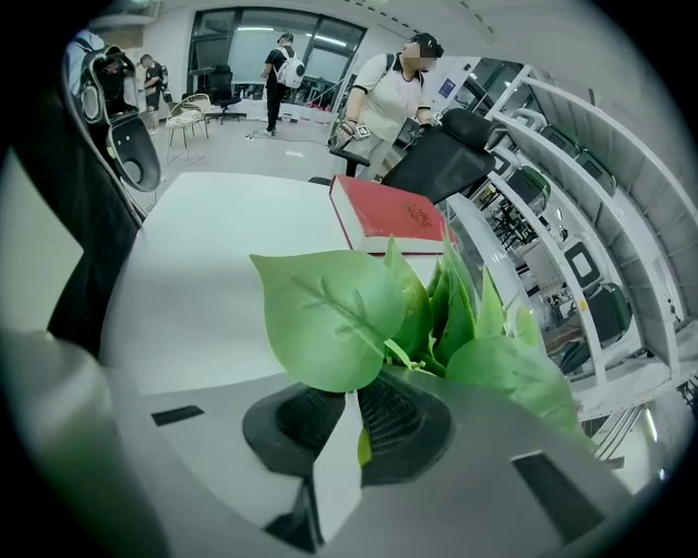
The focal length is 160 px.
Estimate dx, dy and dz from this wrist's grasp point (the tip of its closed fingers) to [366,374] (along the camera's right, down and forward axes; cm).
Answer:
(1.6, -0.2, -2.5)

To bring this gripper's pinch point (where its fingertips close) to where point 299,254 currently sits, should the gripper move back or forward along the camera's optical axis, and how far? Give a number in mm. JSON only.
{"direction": "forward", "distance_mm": 129}

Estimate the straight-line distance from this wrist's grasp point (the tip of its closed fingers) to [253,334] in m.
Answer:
0.115

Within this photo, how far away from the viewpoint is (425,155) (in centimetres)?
69.4

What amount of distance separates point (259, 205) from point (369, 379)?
308 mm

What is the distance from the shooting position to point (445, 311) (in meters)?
0.114

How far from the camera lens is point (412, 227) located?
293mm

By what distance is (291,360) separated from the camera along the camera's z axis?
0.076m

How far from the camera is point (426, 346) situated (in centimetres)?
11.1

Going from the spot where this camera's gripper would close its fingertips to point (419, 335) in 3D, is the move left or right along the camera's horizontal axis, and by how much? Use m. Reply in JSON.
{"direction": "right", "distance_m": 0.056}

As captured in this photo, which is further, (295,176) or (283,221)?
(295,176)

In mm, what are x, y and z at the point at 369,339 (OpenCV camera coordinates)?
(9, 30, 82)

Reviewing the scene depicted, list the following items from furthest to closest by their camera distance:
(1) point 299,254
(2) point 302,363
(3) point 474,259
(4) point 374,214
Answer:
(3) point 474,259 → (4) point 374,214 → (1) point 299,254 → (2) point 302,363

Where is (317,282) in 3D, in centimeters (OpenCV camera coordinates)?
(-1.7, 0.1, 8.4)

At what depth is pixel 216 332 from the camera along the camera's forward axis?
0.146 meters

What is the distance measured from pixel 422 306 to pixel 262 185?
14.04 inches

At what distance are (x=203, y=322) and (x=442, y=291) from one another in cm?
23.7

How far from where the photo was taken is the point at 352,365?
0.260 feet

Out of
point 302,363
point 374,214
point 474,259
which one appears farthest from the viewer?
point 474,259

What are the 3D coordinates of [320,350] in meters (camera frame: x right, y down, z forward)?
(-0.015, 0.035, 0.078)

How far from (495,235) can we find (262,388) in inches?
79.88

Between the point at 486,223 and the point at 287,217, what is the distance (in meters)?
1.944

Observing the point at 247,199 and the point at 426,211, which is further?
the point at 426,211

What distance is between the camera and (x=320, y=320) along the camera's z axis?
80 millimetres

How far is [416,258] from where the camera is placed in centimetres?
32.9

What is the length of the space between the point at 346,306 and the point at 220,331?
0.160 m

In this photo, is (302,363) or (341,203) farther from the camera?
(341,203)
